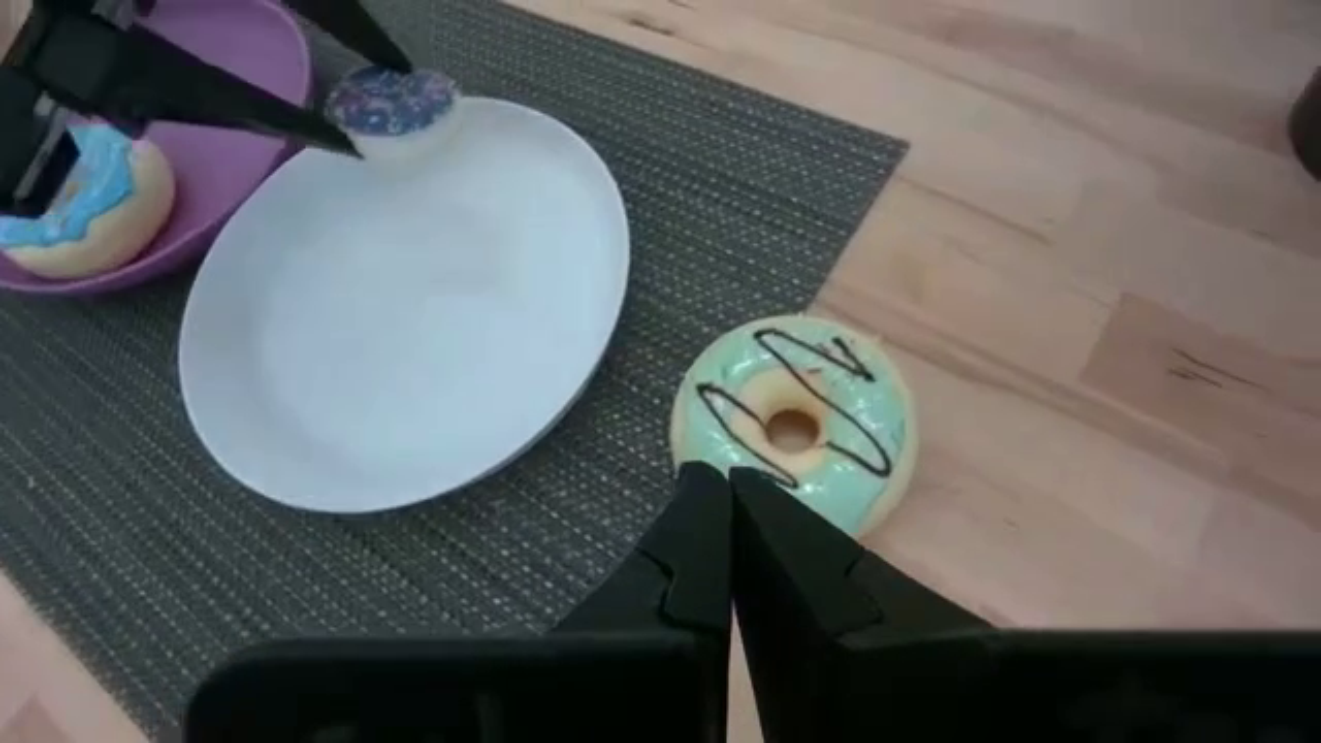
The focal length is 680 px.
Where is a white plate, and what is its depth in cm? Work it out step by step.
Pixel: (401, 316)
Edge pixels: (181, 385), (629, 239)
Span in the image = sqrt((629 - 181)^2 + (385 - 239)^2) = 471 px
Physical span: about 19.2 cm
Depth = focal length * physical span / span in the image = 680 * 19.2 / 471 = 27.7 cm
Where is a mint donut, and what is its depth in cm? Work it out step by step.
Pixel: (795, 401)
Edge pixels: (690, 368), (915, 456)
Span in the image = sqrt((915 - 690)^2 + (456 - 368)^2) = 242 px
Physical span: about 7.9 cm
Depth = focal length * physical span / span in the image = 680 * 7.9 / 242 = 22.2 cm
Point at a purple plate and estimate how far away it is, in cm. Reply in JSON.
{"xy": [240, 31], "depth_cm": 37.8}
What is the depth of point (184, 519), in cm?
27.6
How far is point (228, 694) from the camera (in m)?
0.036
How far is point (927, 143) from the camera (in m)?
0.291
